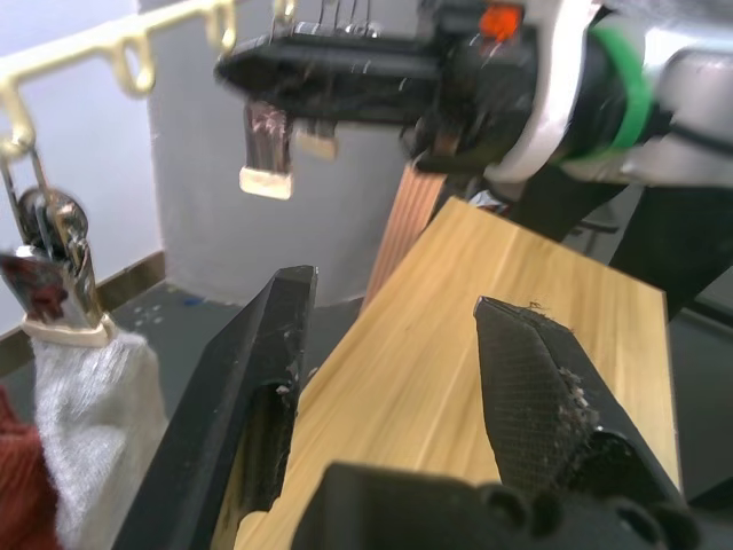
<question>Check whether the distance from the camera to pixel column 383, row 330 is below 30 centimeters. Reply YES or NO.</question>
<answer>NO</answer>
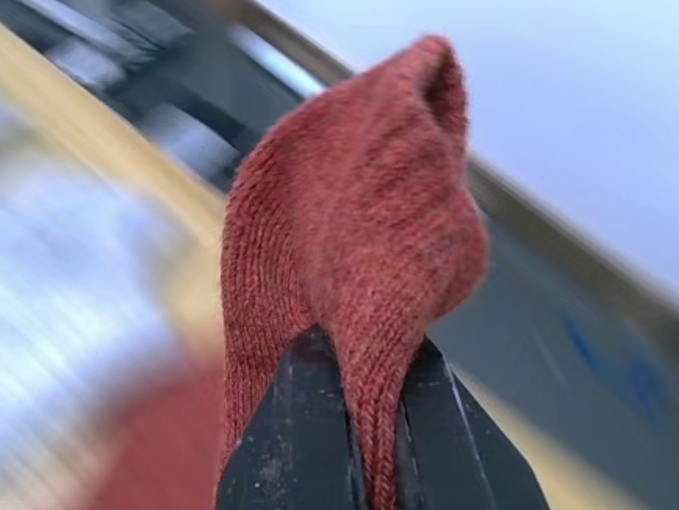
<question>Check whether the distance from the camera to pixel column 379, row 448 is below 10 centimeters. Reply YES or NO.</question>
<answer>YES</answer>
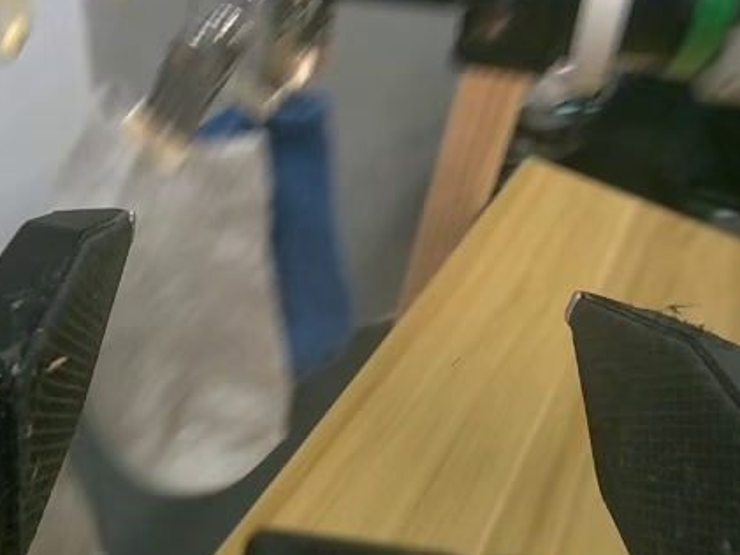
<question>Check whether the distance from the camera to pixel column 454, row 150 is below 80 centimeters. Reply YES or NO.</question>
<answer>YES</answer>
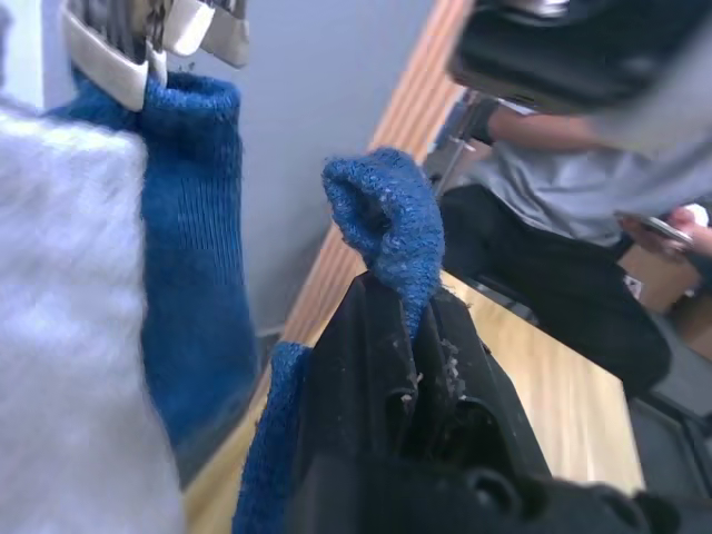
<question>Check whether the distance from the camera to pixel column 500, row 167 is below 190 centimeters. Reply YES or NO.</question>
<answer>YES</answer>
